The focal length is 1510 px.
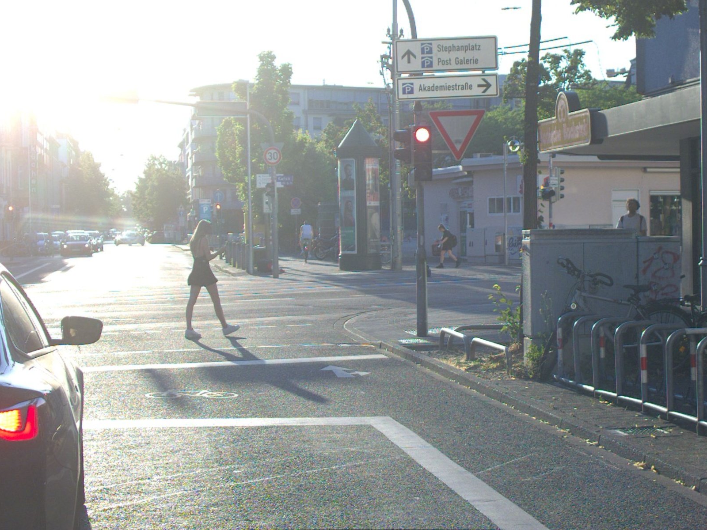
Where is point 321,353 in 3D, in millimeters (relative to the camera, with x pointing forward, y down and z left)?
(19924, 1154, 419)

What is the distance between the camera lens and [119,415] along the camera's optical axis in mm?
12987

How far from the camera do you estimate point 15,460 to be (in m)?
4.80

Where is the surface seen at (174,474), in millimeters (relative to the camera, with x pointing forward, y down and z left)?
(9789, 1341, 1152)

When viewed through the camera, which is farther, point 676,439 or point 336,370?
point 336,370

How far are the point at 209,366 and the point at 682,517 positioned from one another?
9999 millimetres

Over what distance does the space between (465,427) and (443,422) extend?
0.41 metres

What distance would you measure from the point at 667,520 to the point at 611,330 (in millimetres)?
6980

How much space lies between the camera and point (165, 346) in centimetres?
2075

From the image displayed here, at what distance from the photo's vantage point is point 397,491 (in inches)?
366

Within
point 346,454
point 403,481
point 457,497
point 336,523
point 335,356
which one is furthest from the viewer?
point 335,356

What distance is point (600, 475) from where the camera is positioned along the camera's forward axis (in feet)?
32.1

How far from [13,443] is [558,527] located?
13.2ft

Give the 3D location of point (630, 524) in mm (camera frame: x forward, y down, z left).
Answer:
(8119, 1388, -1488)

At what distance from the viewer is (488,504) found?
28.8 ft

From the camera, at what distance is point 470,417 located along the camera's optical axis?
1299 cm

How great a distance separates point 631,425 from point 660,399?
52 cm

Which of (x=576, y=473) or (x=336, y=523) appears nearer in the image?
(x=336, y=523)

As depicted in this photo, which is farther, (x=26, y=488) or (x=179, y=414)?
(x=179, y=414)

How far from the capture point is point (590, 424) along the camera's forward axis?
39.0 ft

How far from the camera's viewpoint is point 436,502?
8.84 m

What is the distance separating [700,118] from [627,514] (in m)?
11.6

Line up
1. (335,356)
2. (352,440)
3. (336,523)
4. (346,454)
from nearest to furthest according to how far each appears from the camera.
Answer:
(336,523), (346,454), (352,440), (335,356)
